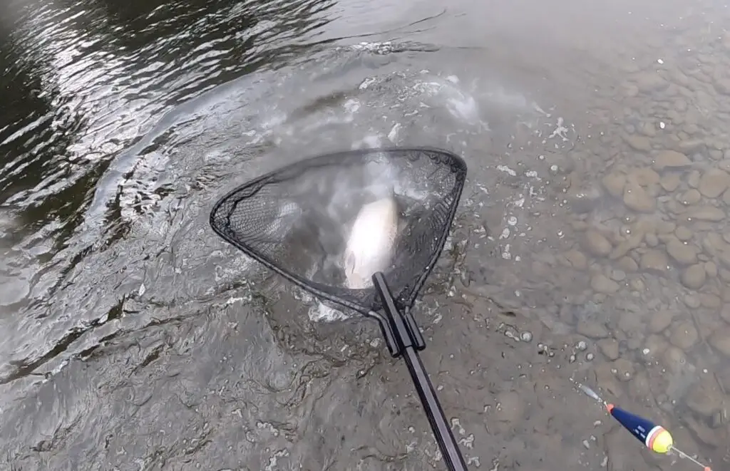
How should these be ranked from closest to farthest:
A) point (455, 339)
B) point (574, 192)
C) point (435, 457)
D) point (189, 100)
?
1. point (435, 457)
2. point (455, 339)
3. point (574, 192)
4. point (189, 100)

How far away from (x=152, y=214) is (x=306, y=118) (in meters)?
2.18

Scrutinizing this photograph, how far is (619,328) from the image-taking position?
3666 millimetres

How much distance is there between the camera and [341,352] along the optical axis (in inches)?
144

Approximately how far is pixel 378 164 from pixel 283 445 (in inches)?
104

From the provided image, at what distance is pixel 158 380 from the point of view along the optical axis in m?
3.64

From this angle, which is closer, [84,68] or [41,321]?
[41,321]

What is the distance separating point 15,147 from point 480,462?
22.6 feet

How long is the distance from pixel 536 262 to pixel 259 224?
251 centimetres

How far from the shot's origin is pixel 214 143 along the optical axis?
5551 mm

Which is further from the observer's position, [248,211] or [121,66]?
[121,66]

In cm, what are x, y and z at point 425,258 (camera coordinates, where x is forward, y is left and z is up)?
(336, -45, -17)

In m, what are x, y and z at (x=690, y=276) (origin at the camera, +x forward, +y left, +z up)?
(3.90, -2.83, -0.35)

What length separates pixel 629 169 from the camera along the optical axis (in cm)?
468

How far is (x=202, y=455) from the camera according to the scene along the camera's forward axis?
3.26m

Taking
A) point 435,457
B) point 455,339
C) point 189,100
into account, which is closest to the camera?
point 435,457

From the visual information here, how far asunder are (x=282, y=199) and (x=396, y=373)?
190 cm

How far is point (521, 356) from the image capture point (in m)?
3.56

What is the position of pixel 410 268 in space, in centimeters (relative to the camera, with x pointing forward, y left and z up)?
(336, -34, -25)

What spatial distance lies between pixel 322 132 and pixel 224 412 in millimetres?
3435

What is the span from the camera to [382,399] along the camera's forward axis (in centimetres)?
342

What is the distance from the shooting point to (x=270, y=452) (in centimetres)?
325

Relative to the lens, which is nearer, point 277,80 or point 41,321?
point 41,321
